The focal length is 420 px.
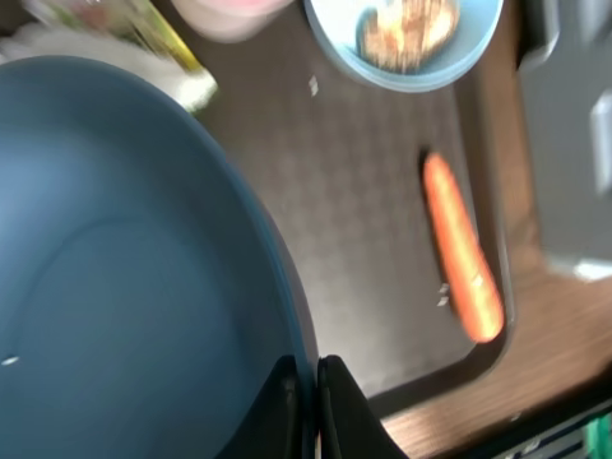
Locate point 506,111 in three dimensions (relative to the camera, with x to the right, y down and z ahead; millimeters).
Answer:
(149, -87, 304)

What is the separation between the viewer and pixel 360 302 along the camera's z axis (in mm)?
292

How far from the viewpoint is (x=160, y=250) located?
145mm

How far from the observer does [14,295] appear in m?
0.16

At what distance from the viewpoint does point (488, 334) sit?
0.959 feet

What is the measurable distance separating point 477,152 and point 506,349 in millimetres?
153

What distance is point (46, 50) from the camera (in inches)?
8.68

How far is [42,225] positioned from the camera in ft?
0.52

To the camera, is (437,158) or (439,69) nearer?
(439,69)

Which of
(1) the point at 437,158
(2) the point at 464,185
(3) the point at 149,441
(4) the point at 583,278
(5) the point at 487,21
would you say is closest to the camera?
(3) the point at 149,441

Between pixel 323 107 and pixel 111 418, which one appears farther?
pixel 323 107

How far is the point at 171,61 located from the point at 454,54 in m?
0.17

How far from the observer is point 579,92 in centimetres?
25.8

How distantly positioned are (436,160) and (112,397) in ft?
0.75

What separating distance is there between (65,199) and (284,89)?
14.9cm

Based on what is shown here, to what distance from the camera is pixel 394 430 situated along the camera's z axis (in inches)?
12.56

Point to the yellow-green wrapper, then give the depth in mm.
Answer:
(123, 19), 230 mm

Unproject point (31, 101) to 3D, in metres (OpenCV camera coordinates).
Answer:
(-0.089, -0.042, 0.134)
